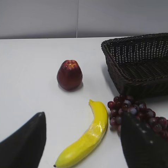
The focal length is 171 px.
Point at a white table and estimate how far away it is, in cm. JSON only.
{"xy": [13, 77], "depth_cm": 52.9}
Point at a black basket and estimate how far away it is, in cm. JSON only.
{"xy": [149, 61], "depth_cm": 57.6}
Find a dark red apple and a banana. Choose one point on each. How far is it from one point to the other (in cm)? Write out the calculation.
Dark red apple: at (69, 74), depth ≈ 45.8 cm
Banana: at (86, 138), depth ≈ 36.5 cm
Gap in the image plane ≈ 14.4 cm
Depth gap = 45.8 − 36.5 = 9.3 cm
Distance = √(gap in the image plane² + depth gap²) = √(14.4² + 9.3²) = 17.1 cm
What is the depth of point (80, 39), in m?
0.705
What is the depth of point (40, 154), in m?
0.108
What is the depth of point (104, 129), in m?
0.386
